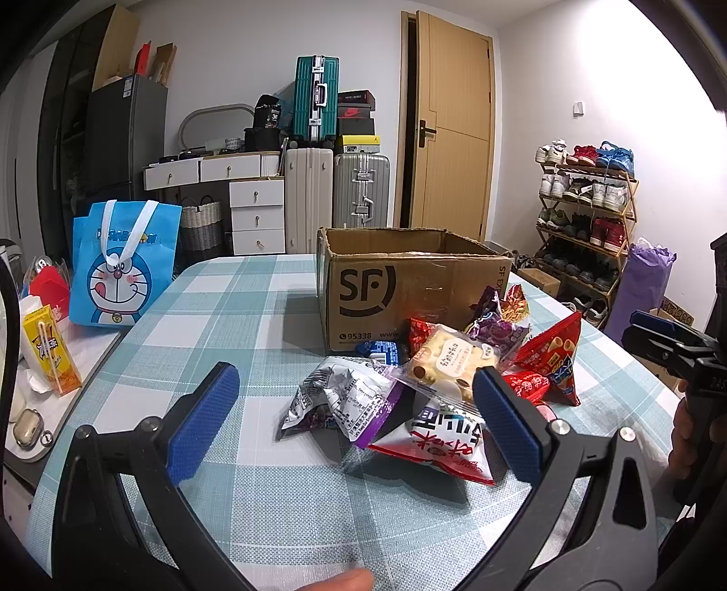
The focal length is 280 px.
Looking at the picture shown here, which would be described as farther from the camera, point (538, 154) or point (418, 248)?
point (538, 154)

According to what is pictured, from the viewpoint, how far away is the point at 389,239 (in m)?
0.429

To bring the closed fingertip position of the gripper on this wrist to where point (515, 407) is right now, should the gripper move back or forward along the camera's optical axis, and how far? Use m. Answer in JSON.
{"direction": "back", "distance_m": 0.060}

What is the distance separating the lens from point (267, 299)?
42.9cm

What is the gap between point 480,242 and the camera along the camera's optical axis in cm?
261.9

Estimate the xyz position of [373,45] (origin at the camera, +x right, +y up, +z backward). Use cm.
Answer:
(15.5, 197.4, -167.7)

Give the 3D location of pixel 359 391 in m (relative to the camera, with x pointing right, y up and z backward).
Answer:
(0.003, -0.071, -0.180)

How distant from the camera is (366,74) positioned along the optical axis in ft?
5.882

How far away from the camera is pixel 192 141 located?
65.92 inches

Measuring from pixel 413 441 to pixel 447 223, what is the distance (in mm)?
2458

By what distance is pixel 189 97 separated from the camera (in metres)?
1.539

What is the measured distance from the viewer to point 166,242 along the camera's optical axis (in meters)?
0.465

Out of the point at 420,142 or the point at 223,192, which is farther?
the point at 420,142

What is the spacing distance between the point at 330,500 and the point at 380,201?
5.897ft

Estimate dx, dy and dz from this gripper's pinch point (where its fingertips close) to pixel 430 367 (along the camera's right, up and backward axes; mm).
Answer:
(51, -20, -47)

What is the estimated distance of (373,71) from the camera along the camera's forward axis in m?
1.792

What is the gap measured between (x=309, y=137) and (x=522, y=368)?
176.6cm

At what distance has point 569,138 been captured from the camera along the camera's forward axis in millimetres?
1386

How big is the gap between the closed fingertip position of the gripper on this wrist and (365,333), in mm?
175

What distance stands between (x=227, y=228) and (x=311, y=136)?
2.770ft

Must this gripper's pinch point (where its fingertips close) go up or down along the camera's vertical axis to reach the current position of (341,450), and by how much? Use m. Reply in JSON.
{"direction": "down", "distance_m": 0.088}

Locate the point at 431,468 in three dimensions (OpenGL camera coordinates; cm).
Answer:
(5.5, -13.2, -16.4)

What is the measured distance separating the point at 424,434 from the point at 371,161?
69.18 inches

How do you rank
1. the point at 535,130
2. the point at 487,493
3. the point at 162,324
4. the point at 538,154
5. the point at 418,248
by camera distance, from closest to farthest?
the point at 487,493
the point at 162,324
the point at 418,248
the point at 538,154
the point at 535,130

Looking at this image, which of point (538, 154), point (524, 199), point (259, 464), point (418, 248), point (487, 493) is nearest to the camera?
point (487, 493)

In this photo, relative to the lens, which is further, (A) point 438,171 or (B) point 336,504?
(A) point 438,171

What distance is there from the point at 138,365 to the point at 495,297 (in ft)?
1.309
